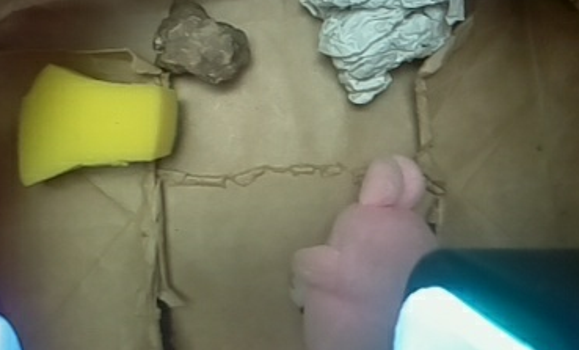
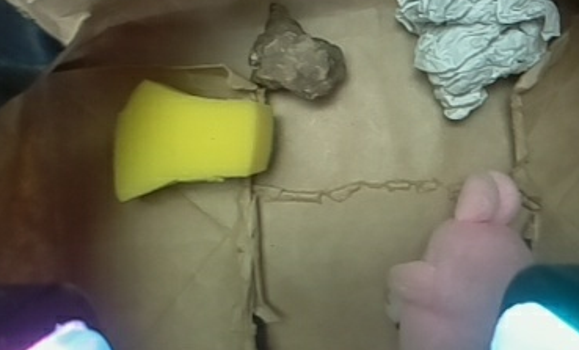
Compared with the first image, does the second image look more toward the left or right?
Left.

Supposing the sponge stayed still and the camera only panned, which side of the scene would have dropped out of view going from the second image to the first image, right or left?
Left.

